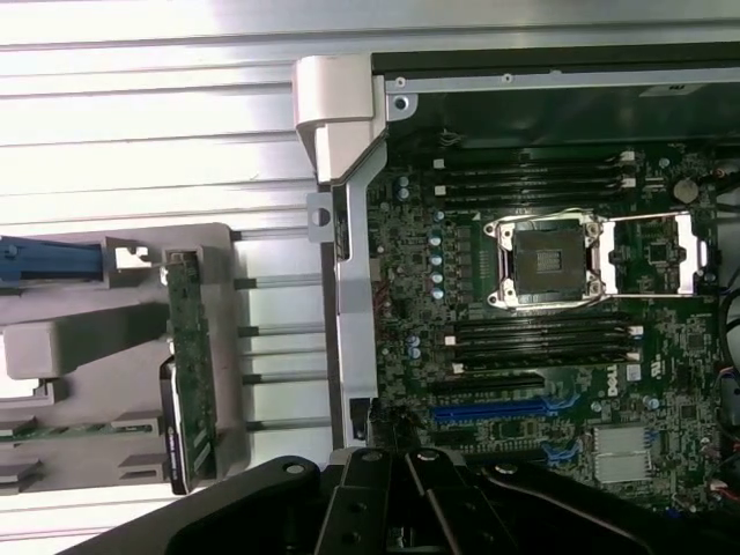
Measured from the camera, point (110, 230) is 36.5 centimeters away.
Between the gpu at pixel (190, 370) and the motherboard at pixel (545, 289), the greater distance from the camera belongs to the motherboard.
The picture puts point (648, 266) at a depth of 36.6 centimeters.
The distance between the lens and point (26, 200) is 37.0 centimeters.
